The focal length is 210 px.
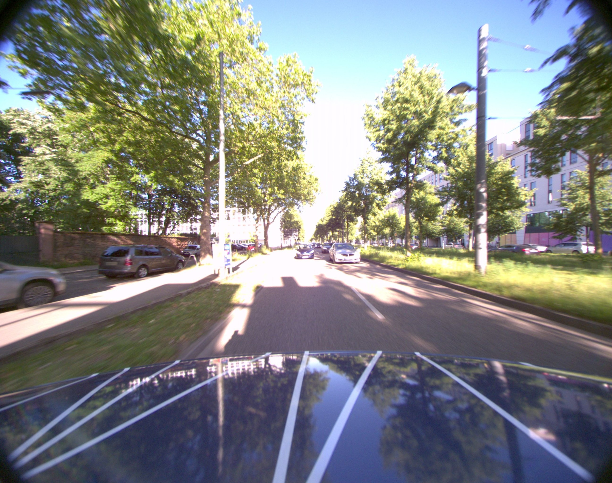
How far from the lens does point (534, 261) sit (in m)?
14.5

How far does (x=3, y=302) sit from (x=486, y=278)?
12.7 m

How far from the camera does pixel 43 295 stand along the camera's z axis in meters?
5.26

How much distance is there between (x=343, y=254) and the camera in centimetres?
1573

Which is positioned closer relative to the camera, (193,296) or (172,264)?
(193,296)

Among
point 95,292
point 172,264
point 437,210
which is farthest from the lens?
point 437,210

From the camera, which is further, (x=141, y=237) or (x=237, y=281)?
(x=141, y=237)

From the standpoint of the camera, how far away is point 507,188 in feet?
65.2

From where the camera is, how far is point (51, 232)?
1453 centimetres

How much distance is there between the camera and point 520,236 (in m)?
42.6

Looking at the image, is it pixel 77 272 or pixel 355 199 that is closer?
pixel 77 272

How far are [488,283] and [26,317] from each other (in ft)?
39.8

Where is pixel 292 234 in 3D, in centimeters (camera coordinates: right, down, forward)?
(-311, -197, 4638)

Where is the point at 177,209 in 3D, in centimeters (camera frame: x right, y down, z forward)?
(-1735, -464, 2872)

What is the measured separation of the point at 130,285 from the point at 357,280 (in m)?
9.23

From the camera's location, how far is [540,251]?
2047cm

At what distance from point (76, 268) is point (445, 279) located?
22937 mm

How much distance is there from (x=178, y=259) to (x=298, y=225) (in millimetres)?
48497

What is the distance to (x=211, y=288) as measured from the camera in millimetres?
6591

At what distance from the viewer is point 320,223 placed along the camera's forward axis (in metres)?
52.6

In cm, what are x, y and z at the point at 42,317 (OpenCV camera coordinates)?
(-557, 154, 452)

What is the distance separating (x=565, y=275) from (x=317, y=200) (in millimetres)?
31788

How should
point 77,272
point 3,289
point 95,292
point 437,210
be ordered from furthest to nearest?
point 437,210 → point 77,272 → point 95,292 → point 3,289
